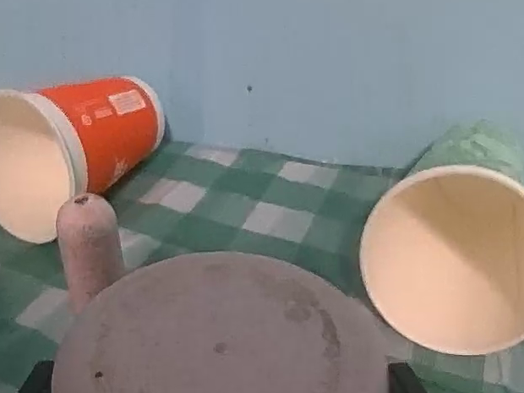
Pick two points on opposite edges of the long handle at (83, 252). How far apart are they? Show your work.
Actual span ≈ 1.8 cm
Opposite edges: (60, 257), (120, 246)
Span in pixels = sqrt((120 - 60)^2 + (257 - 246)^2) = 61 px
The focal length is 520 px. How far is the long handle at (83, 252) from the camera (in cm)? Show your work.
Distance from the camera = focal length * actual span / span in pixels = 520 * 1.8 / 61 = 15.3 cm
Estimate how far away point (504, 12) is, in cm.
25.5
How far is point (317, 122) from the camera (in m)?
0.340
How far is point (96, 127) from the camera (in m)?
0.274
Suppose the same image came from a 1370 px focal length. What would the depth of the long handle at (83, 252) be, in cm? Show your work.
Distance from the camera = focal length * actual span / span in pixels = 1370 * 1.8 / 61 = 40.4 cm
